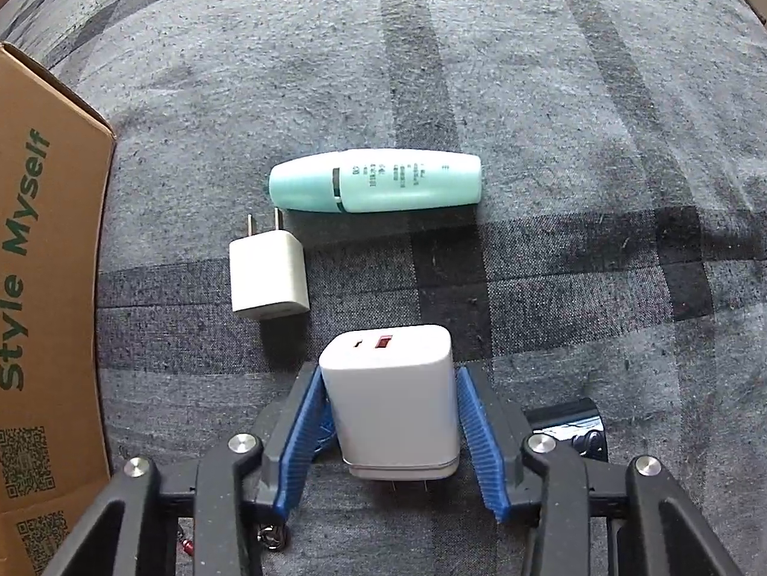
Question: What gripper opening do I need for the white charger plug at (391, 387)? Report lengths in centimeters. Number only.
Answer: 3.8

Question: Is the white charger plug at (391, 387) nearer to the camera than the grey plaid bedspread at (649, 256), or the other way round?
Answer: white charger plug

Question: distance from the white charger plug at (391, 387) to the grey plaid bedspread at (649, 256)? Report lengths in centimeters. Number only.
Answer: 12.8

